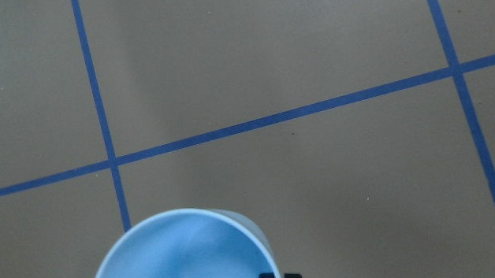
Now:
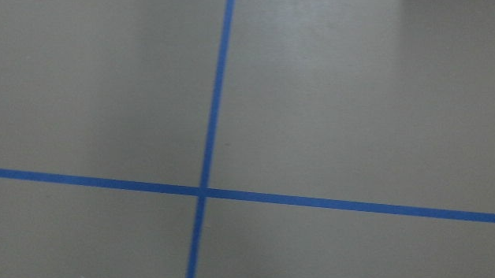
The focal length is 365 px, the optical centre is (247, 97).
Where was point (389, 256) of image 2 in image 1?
out of view
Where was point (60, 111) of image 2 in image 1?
[234, 55]
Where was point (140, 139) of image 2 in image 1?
[326, 50]
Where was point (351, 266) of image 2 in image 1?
out of view
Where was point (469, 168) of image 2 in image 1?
out of view
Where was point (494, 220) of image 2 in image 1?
out of view
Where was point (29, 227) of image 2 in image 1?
[252, 174]
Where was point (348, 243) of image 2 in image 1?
out of view
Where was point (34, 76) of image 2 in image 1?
[196, 33]
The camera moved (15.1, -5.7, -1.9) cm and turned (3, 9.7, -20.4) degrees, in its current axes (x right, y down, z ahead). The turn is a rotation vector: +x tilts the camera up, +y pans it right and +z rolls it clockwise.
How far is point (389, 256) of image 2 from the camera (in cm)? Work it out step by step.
In image 1: out of view, so can't triangulate
Estimated depth ≈ 40.6 cm
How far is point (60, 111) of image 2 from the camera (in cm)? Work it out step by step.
In image 1: (234, 55)
Lens distortion: small
Corrected for the turn = (234, 55) rotated by (-3, -9.7, 20.4) degrees = (185, 60)
Shift in x = 185 - 60 = 125 px
Pixels from centre = 185 - 247 = -62 px
Depth = (focal length * move right - pixels from centre * move ahead) / shift = (365 * 15.1 - (-62) * (-1.9)) / 125 = (5511.5 - 117.8) / 125 = 5393.7 / 125 = 43.1 cm
